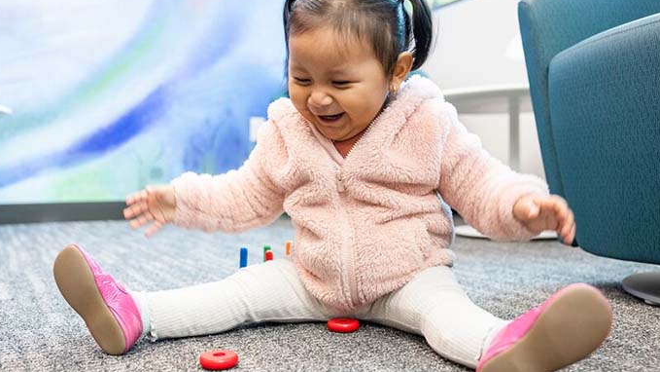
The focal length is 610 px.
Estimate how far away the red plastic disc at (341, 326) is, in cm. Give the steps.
Edges: (326, 325), (360, 325)
Physical span: about 4.0 cm
Span in pixels = 360 - 326 = 34 px
Depth = focal length * physical span / span in pixels = 610 * 4.0 / 34 = 71.8 cm
